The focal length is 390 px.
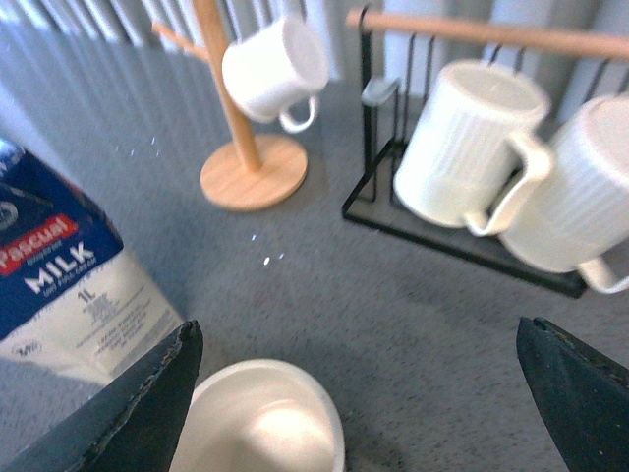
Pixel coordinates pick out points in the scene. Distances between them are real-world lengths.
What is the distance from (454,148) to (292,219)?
20.4 cm

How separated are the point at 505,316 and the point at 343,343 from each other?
0.136 metres

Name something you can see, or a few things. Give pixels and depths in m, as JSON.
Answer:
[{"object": "cup", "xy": [260, 418], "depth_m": 0.277}]

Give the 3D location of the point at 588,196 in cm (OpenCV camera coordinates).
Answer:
(15.8, -2.6, 22.4)

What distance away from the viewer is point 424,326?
32.4 centimetres

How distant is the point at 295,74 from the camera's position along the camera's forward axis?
32.2cm

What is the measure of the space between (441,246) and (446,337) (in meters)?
0.090

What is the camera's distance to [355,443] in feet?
0.897

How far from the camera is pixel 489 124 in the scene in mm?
241

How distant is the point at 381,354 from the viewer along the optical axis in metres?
0.313

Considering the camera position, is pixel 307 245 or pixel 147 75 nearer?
pixel 307 245

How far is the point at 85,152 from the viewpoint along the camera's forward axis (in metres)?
0.566

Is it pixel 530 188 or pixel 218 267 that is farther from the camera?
pixel 218 267

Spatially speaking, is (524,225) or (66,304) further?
(524,225)

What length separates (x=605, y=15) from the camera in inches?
15.78

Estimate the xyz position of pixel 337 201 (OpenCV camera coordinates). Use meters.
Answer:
(0.025, -0.044, 0.434)

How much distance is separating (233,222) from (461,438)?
11.67 inches

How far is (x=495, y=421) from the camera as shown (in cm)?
27.2
